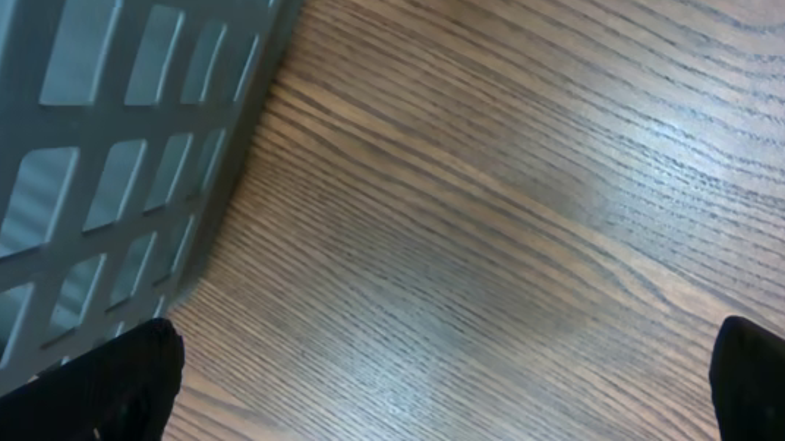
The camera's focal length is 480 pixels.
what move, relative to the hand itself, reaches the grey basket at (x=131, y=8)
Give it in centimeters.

left: 8 cm, up: 6 cm, forward: 6 cm

